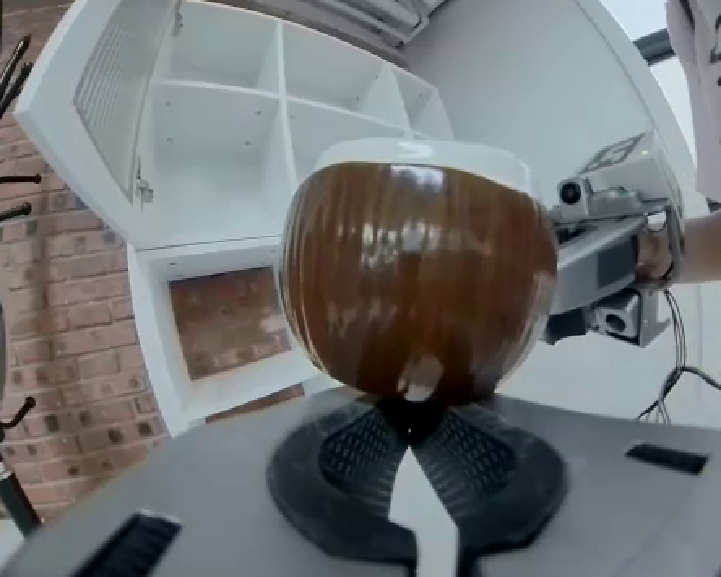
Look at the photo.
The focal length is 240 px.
Tell me the distance from the camera to the cup @ x=418, y=272. Roughly is fine. Use a full sentence.
By my estimate, the cup @ x=418, y=272 is 3in from the camera.
